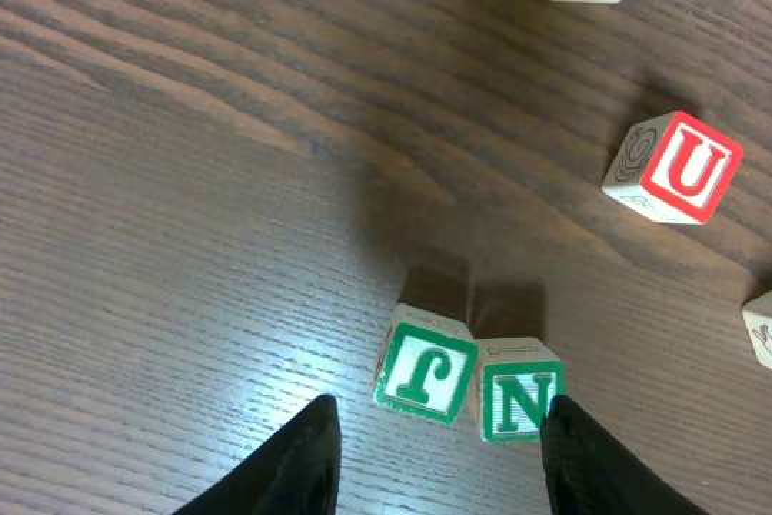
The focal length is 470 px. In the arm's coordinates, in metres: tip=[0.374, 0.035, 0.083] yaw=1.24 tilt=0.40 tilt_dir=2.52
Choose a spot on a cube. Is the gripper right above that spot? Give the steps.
Cube: pixel (426, 364)
Going straight down, the gripper lands at: (412, 345)
Offset right in the image ≈ 0.005 m
Offset up in the image ≈ -0.007 m
Image right, in the arm's axes = (cos(yaw), sin(yaw)) = (cos(1.24), sin(1.24)) = (0.325, 0.946)
Image up, in the arm's axes = (-sin(yaw), cos(yaw)) = (-0.946, 0.325)
Move = offset right · image right + offset up · image up = 0.005 · (0.325, 0.946) + (-0.007) · (-0.946, 0.325) = (0.008, 0.002) m
Goal = tip + move = (0.374, 0.035) + (0.008, 0.002) = (0.382, 0.037) m
Distance to move = √(0.008² + 0.002²) = 0.008 m
Lined up (within 0.02 m)? 0.008 < 0.02, so yes
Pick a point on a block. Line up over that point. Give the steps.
Block: pixel (678, 159)
Going straight down, the gripper lands at: (412, 345)
Offset right in the image ≈ 0.092 m
Offset up in the image ≈ 0.064 m
Image right, in the arm's axes = (cos(yaw), sin(yaw)) = (cos(1.24), sin(1.24)) = (0.325, 0.946)
Image up, in the arm's axes = (-sin(yaw), cos(yaw)) = (-0.946, 0.325)
Move = offset right · image right + offset up · image up = 0.092 · (0.325, 0.946) + 0.064 · (-0.946, 0.325) = (-0.031, 0.108) m
Goal = tip + move = (0.374, 0.035) + (-0.031, 0.108) = (0.343, 0.143) m
Distance to move = √((-0.031)² + 0.108²) = 0.112 m
Already lined up (within 0.02 m)? 0.112 ≥ 0.02, so no
